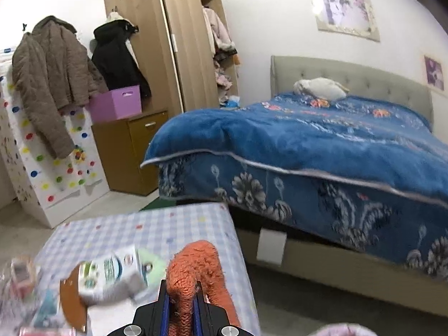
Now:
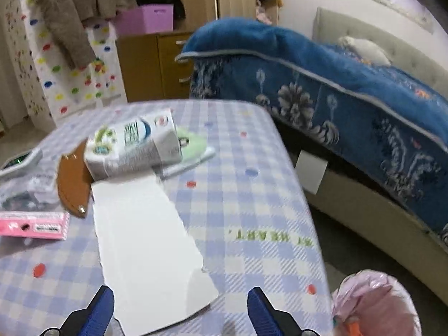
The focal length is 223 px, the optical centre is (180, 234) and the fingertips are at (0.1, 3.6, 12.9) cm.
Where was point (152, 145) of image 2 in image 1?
[123, 283]
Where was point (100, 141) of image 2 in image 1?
[87, 274]
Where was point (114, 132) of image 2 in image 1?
[97, 266]
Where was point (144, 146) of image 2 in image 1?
[118, 284]
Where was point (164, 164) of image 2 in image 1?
[135, 292]
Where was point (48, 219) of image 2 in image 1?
[60, 335]
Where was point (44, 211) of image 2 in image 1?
[56, 328]
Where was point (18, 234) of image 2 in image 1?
out of view
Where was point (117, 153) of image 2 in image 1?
[101, 286]
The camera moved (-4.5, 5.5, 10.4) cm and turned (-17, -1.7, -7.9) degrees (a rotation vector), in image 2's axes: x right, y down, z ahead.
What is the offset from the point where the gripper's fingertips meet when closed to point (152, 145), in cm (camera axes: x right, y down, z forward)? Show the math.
Same point in image 1: (123, 283)
Lens distortion: too large to triangulate
Depth by eye ≈ 21.1 cm
Right of the camera ≈ -2.9 cm
Down from the camera ≈ -9.0 cm
Offset = (right, down, depth) − fingertips = (-2.9, -9.0, 21.1) − (0.1, 3.6, 12.9) = (-3.0, -12.6, 8.2) cm
Would the fingertips close on that exact spot? no
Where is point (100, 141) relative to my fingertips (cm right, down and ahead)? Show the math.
Same point in image 1: (87, 274)
Lens distortion: too large to triangulate
Depth by eye ≈ 23.1 cm
Right of the camera ≈ -9.4 cm
Down from the camera ≈ -10.8 cm
Offset = (right, down, depth) − fingertips = (-9.4, -10.8, 23.1) − (0.1, 3.6, 12.9) = (-9.5, -14.4, 10.2) cm
Would the fingertips close on that exact spot? no
